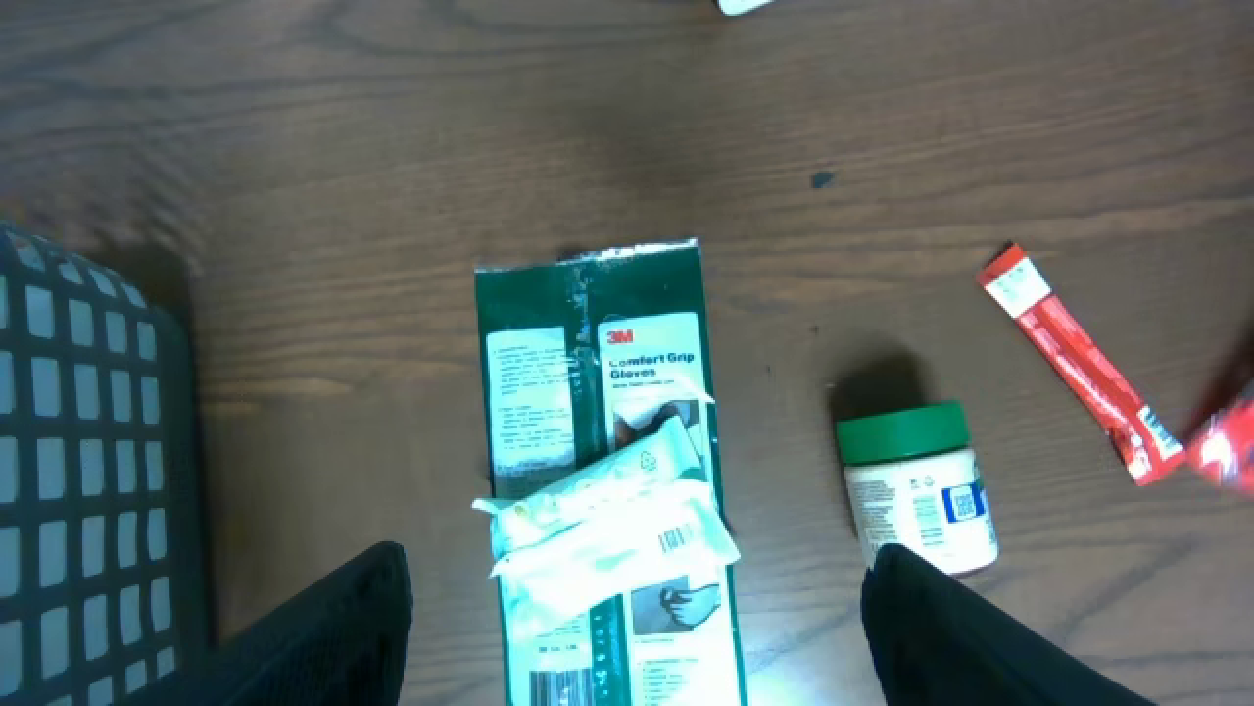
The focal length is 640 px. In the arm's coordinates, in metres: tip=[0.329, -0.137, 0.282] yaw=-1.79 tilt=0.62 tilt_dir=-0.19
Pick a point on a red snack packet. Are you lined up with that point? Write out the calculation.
Red snack packet: pixel (1012, 281)
Going straight down, the gripper lands at: (637, 494)
Gap right in the image ≈ 0.225 m
Gap up in the image ≈ 0.128 m
Image right, in the arm's axes = (cos(yaw), sin(yaw)) = (cos(-1.79), sin(-1.79)) = (-0.217, -0.976)
Image up, in the arm's axes = (-sin(yaw), cos(yaw)) = (0.976, -0.217)
Move = gap right × image right + gap up × image up = 0.225 × (-0.217, -0.976) + 0.128 × (0.976, -0.217) = (0.076, -0.247) m
Target = tip + move = (0.329, -0.137) + (0.076, -0.247) = (0.405, -0.384) m
Distance to move = √(0.076² + (-0.247)²) = 0.258 m
Lined up (within 0.02 m)? 0.258 ≥ 0.02, so no
